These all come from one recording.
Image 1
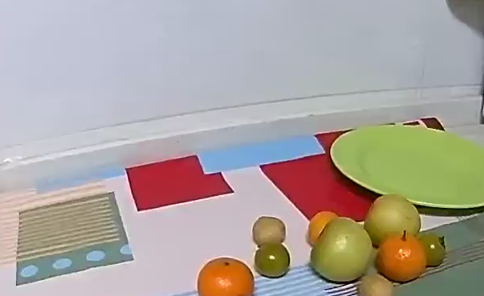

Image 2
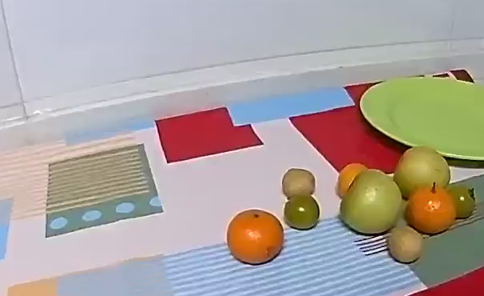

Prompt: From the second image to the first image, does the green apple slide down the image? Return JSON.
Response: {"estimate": "yes"}

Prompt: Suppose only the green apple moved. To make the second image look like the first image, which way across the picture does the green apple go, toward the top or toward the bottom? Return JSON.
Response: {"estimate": "toward the bottom"}

